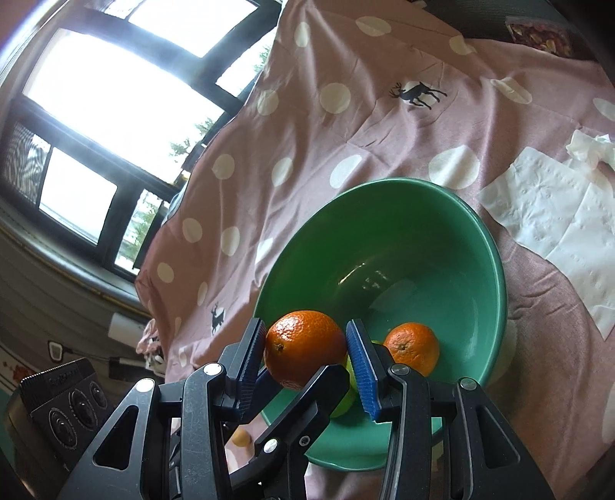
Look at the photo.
Prompt: the depth at the bowl at (495, 260), in centimetres? A rough figure will do.
Response: 8

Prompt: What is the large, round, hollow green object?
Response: It is a green bowl.

Prompt: Next: depth of point (222, 109) minus depth of point (411, 174). Answer in centimetres. A rough figure will do.
Response: 70

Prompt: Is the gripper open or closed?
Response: Partly closed, around an orange fruit

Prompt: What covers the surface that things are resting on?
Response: It is covered by a pink cloth with pale dots and dark deer figures.

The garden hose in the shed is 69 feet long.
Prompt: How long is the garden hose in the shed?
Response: 69 feet

Prompt: Does point (386, 377) lie farther from the camera than point (424, 205)? Return a boolean.
Response: false

